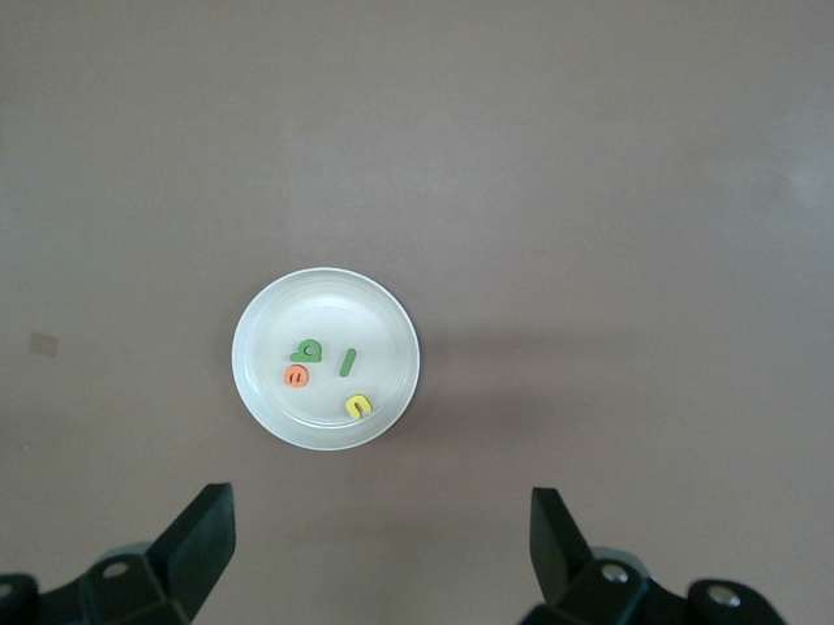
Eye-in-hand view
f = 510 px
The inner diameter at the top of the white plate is 7.4 inches.
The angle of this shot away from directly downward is 6°.
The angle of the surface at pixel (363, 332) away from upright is 90°.
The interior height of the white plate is 0.8 inches.
